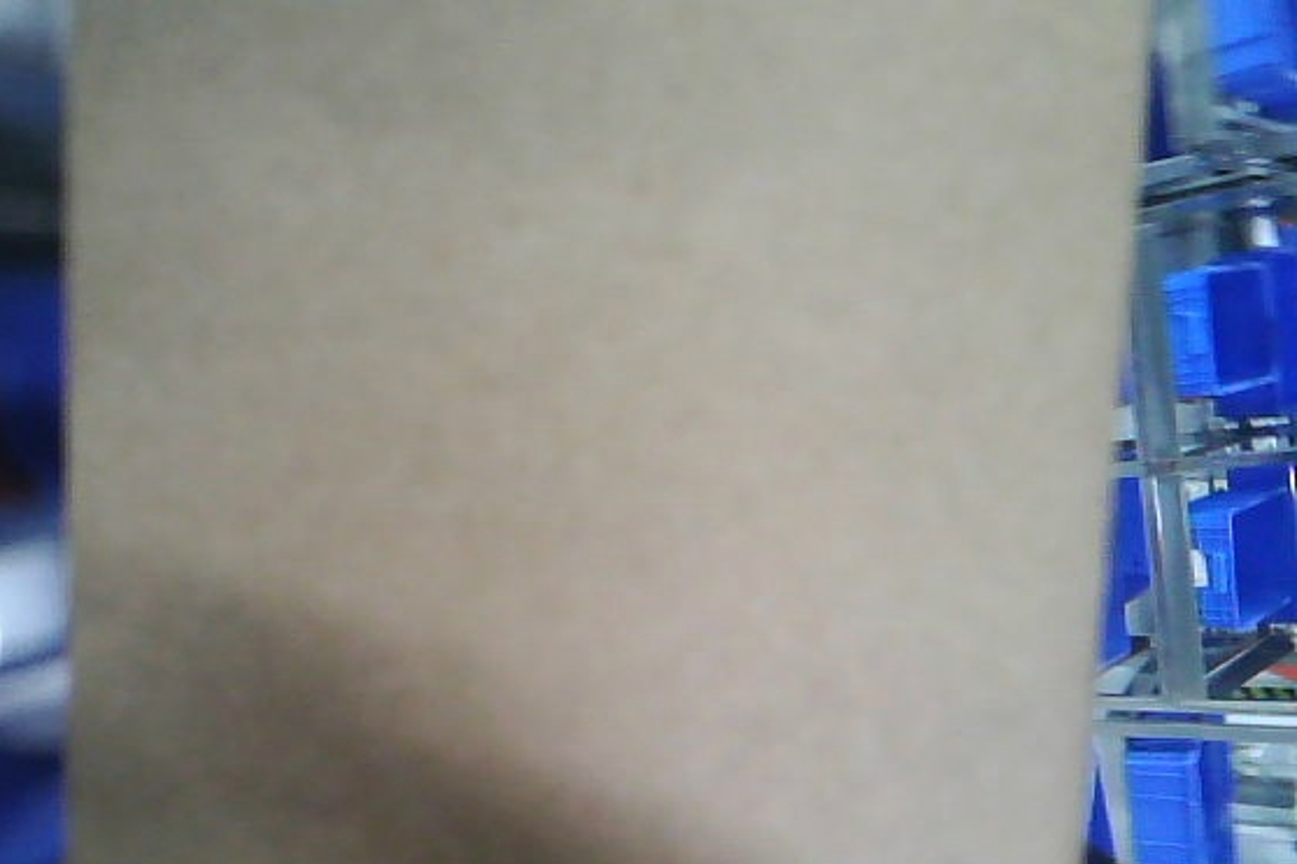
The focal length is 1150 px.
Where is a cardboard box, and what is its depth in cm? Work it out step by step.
Position in the image: (599, 511)
Edges: (75, 558), (1100, 558)
Apparent size = 1100 - 75 = 1025 px
True size: about 6.5 cm
Distance from the camera = focal length * true size / apparent size = 1150 * 6.5 / 1025 = 7.3 cm
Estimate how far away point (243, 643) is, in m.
0.07
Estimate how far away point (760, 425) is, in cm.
7.0
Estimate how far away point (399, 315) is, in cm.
7.1
